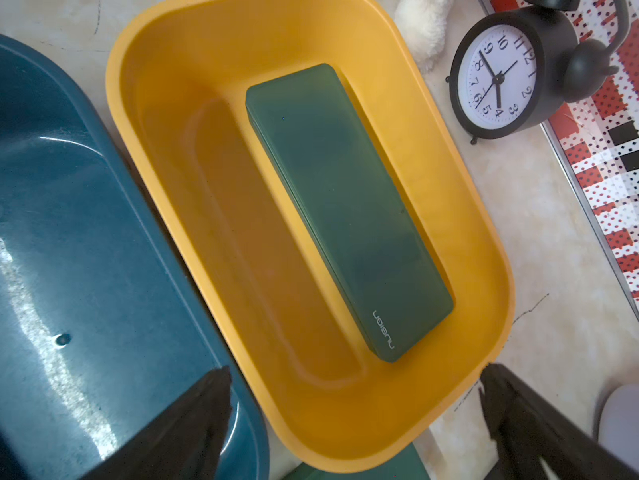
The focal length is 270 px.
Would the alarm clock remain out of reach after the fingertips travel 18 centimetres straight toward it?

Yes

Horizontally in the frame, is the hand to the right or left of the green case located at (304,119)?

right

To reach the blue tub located at (94,337), which way would the alarm clock need to slide across the image, right or left?

left

Within the camera frame, is the yellow tub located at (347,405) situated up or down from the alarm clock?

down

The green case located at (304,119) needs to end up where the yellow tub located at (347,405) is; how far left/right, up/down and forward/back should it go by the camera's axes? In cm, please. Positive means right and up and forward.

3.0, -17.5, -2.0

Direction in the image for moving the green case located at (304,119) to the blue tub located at (94,337)? Answer up or down.

down

